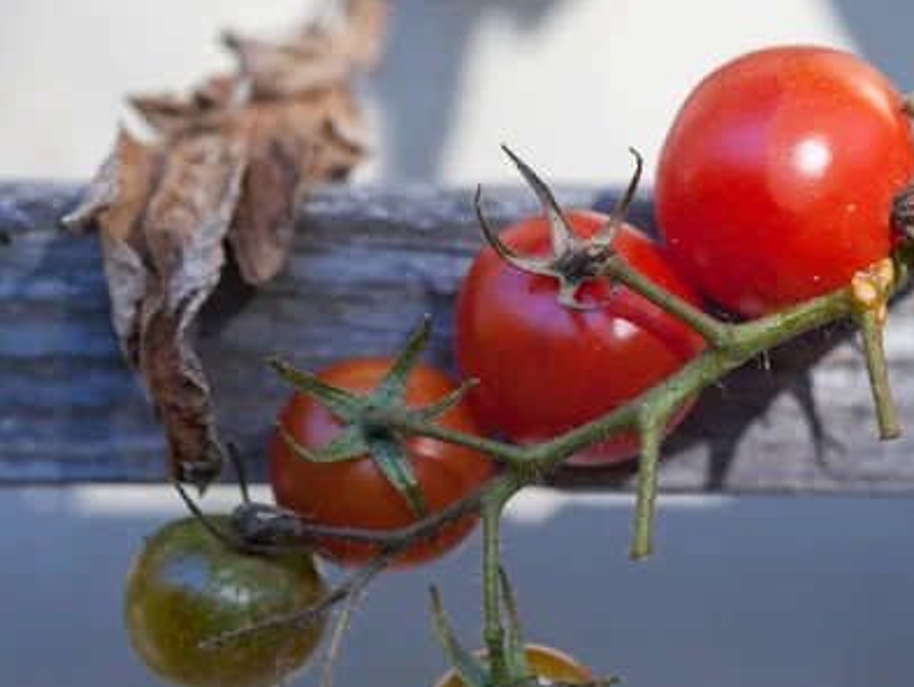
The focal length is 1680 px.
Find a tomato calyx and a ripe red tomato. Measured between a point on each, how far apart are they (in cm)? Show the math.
Tomato calyx: at (374, 421), depth ~ 18.4 cm
Ripe red tomato: at (785, 177), depth ~ 18.1 cm
Offset across the image ~ 5.2 cm
Depth offset = 18.4 - 18.1 = 0.3 cm
Distance = sqrt(offset across the image**2 + depth offset**2) = sqrt(5.2**2 + 0.3**2) = 5.2 cm
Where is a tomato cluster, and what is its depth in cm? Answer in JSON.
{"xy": [724, 237], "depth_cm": 18.5}
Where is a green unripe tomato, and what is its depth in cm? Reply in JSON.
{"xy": [219, 604], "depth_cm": 19.0}
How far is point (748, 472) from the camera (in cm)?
22.5
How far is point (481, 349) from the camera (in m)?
0.190
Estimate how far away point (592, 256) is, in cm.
17.1
